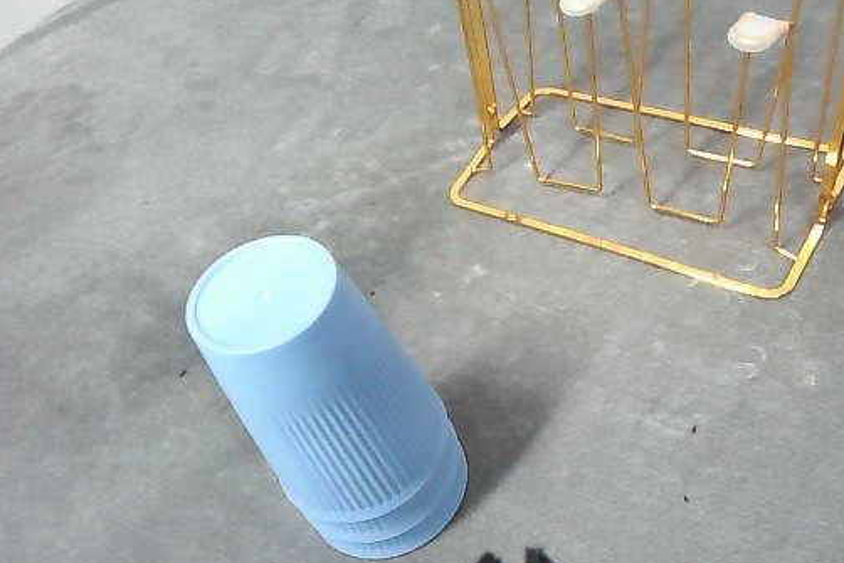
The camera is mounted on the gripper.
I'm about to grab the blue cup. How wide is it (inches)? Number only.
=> 2.7
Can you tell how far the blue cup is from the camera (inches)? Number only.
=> 11.7
